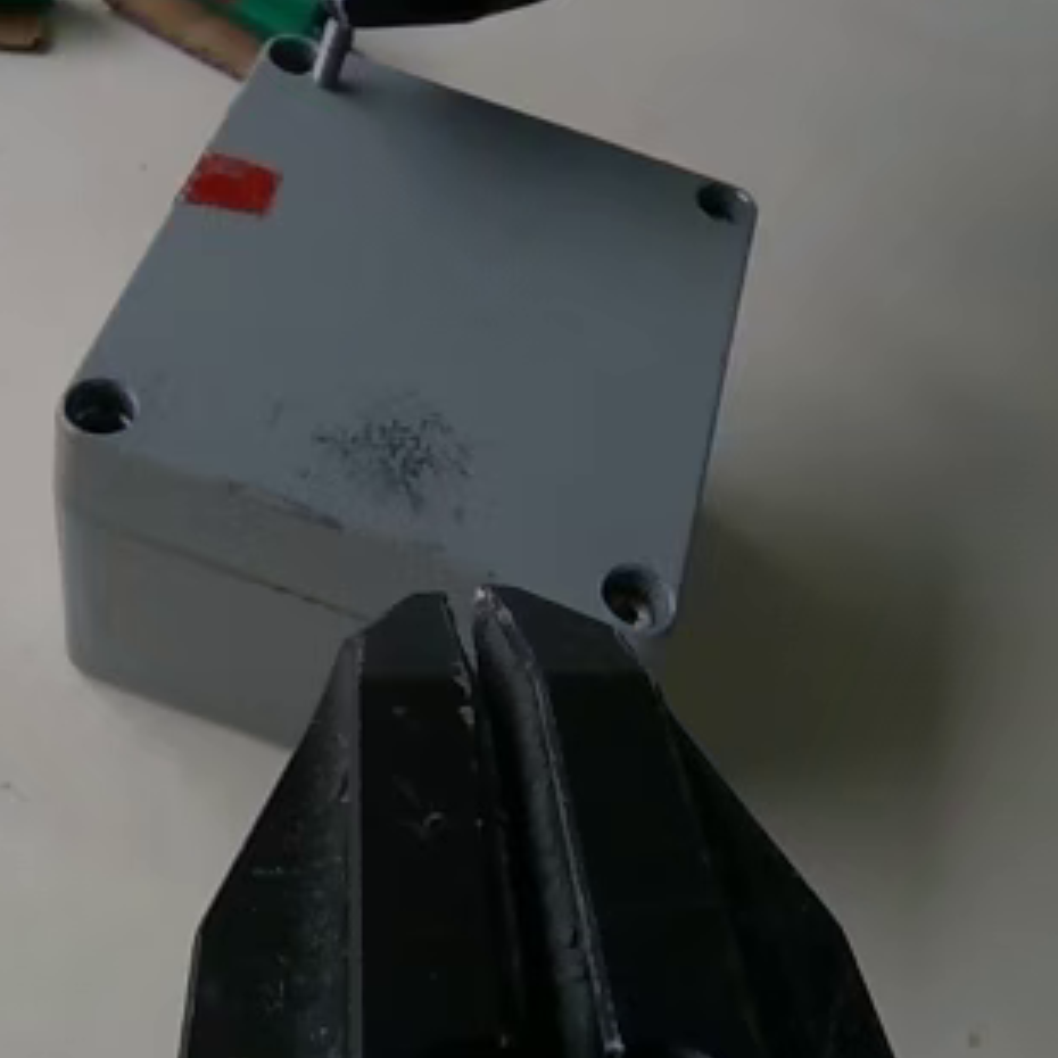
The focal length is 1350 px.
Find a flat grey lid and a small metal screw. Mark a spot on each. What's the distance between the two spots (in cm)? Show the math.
Flat grey lid: pixel (407, 325), depth ≈ 16.5 cm
Small metal screw: pixel (329, 46), depth ≈ 18.1 cm
Offset in the image plane ≈ 4.1 cm
Depth offset = 18.1 − 16.5 = 1.6 cm
Straight-line distance = √(offset in the image plane² + depth offset²) = √(4.1² + 1.6²) = 4.4 cm
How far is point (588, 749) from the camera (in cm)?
7.2
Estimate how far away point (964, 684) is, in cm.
22.1
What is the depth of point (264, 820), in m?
0.07
